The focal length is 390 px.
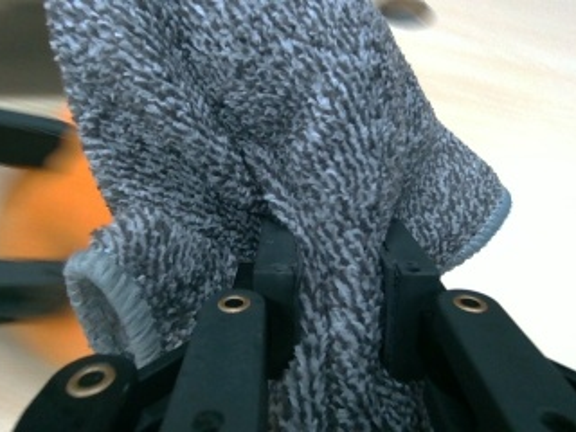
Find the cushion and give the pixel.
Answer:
(40, 216)

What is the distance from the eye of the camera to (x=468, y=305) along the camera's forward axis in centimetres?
7.2

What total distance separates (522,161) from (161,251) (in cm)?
24.6

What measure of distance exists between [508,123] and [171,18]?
0.257 m

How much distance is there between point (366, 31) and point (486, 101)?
0.768ft

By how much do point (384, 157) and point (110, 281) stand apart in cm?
6.4

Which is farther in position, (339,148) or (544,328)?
(544,328)

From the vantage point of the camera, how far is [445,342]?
0.214 ft

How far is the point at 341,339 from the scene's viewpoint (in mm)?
79

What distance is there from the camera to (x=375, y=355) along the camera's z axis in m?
0.080

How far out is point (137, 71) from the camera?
0.079 metres

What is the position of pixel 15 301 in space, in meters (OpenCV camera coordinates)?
(-0.082, 0.026, 0.119)

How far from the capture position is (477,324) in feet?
0.212

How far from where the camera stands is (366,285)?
8.1cm

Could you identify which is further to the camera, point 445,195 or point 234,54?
point 445,195

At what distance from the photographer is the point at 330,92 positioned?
8.4 centimetres

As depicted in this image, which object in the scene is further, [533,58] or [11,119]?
[533,58]

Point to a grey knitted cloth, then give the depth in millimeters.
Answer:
(292,117), 86 millimeters

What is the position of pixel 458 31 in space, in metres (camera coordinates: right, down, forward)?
(0.142, -0.154, 0.322)
